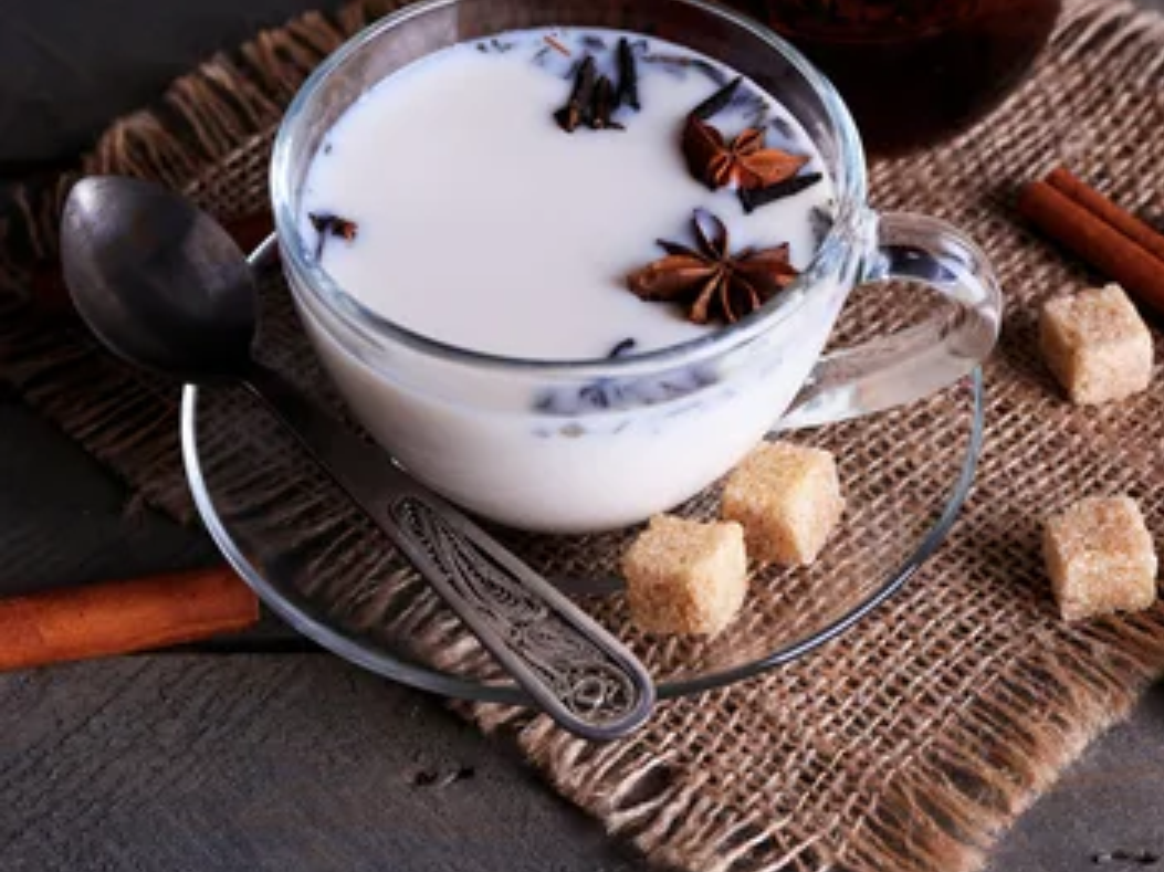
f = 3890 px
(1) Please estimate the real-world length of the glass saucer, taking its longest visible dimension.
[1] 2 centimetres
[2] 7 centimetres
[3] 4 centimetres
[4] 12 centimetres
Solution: [4] 12 centimetres
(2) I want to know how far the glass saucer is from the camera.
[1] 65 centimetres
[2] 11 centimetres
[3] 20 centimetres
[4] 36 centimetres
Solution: [1] 65 centimetres
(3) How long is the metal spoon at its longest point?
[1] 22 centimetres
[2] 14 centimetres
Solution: [2] 14 centimetres
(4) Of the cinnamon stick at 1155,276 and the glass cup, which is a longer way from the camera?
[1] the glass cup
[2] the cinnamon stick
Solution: [2] the cinnamon stick
